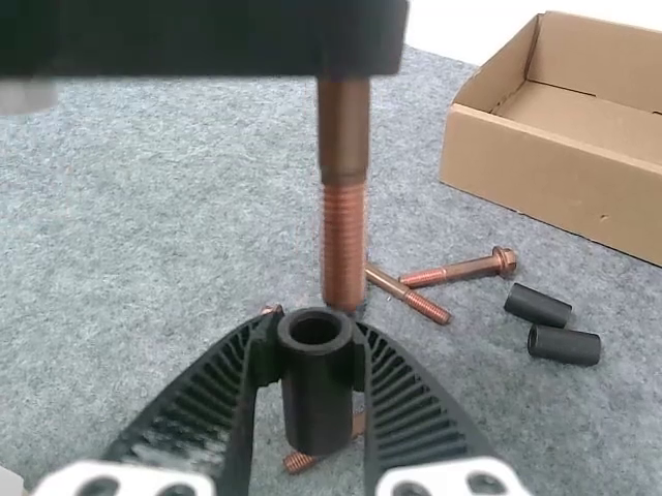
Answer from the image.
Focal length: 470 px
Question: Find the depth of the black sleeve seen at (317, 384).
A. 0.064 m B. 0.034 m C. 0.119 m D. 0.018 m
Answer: C

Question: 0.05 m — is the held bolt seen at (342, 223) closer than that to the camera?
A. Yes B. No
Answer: B

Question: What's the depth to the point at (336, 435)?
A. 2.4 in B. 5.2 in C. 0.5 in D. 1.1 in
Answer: B

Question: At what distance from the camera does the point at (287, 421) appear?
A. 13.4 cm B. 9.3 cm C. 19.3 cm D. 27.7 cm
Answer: A

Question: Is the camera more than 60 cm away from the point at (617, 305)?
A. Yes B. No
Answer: B

